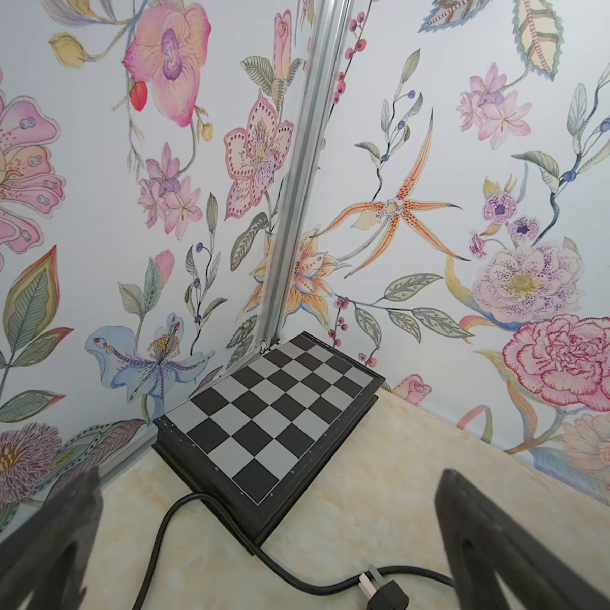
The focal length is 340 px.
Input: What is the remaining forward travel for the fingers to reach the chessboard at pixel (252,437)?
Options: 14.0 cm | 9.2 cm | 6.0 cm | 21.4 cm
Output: 21.4 cm
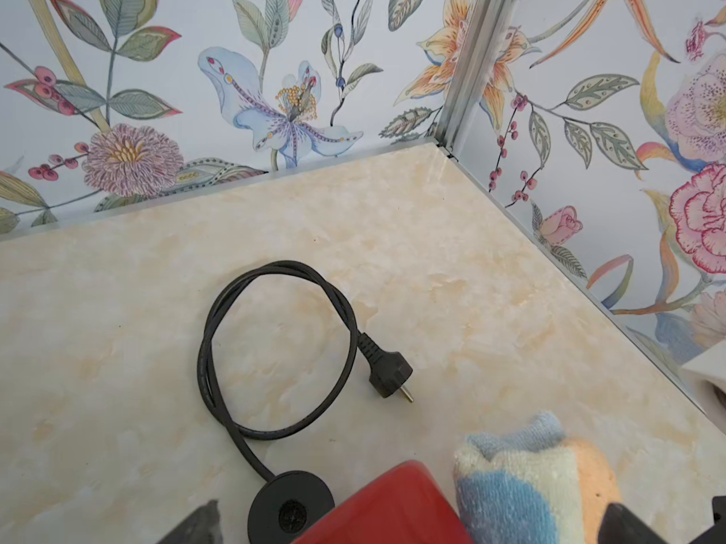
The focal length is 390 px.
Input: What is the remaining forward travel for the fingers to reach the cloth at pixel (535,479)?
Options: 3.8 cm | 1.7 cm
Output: 3.8 cm
